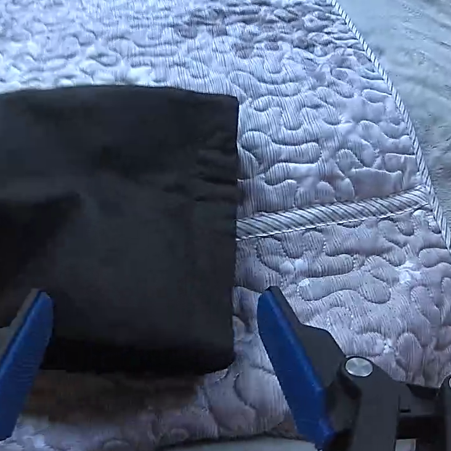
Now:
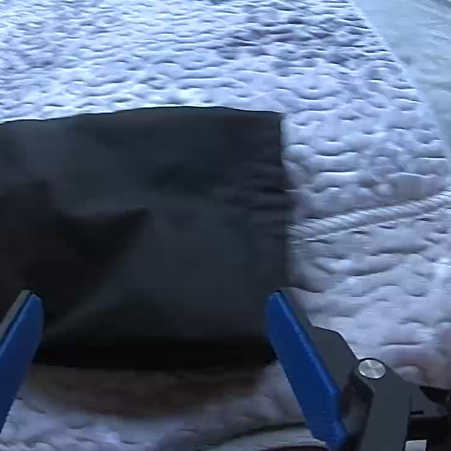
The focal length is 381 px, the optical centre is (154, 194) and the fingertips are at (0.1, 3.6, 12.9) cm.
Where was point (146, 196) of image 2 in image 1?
[79, 180]
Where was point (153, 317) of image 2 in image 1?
[79, 314]
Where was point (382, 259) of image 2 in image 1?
[341, 260]
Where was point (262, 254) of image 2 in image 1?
[203, 249]
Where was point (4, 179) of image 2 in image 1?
out of view
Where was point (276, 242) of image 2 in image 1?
[221, 237]
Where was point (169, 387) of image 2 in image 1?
[99, 391]
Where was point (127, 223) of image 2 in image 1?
[55, 210]
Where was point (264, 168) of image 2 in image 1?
[210, 155]
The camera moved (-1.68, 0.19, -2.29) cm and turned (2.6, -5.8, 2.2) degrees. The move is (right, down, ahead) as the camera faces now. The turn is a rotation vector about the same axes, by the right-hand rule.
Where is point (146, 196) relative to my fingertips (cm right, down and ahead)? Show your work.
Same point in image 1: (79, 180)
Lens distortion: small
With the camera's turn undone = (79, 180) rotated by (-2.6, 5.8, -2.2) degrees = (118, 199)
Disparity in x = 118 − 146 = -28 px
Pixels from centre = 118 − 154 = -36 px
Depth = (focal length × move right − pixels from centre × move ahead) ÷ disparity = (381 × (-1.68) − (-36) × (-2.29)) ÷ (-28) = (-640.08 − 82.44) ÷ (-28) = -722.52 ÷ (-28) = 25.8 cm
Right of the camera = (x − centre x) × depth ÷ focal length = (146 − 154) × 25.8 ÷ 381 = -0.5 cm
Down from the camera = (y − centre y) × depth ÷ focal length = (196 − 194) × 25.8 ÷ 381 = 0.1 cm
From the fingertips = (right, down, depth) − fingertips = (-0.5, 0.1, 25.8) − (0.1, 3.6, 12.9) = (-0.6, -3.5, 12.9) cm
Between the fingers? no
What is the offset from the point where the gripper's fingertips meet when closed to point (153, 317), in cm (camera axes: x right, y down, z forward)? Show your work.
Same point in image 1: (79, 314)
Lens distortion: too large to triangulate
Depth by eye ≈ 21.5 cm
Right of the camera ≈ -0.1 cm
Down from the camera ≈ 7.2 cm
From the fingertips = (right, down, depth) − fingertips = (-0.1, 7.2, 21.5) − (0.1, 3.6, 12.9) = (-0.2, 3.6, 8.6) cm
Between the fingers? no
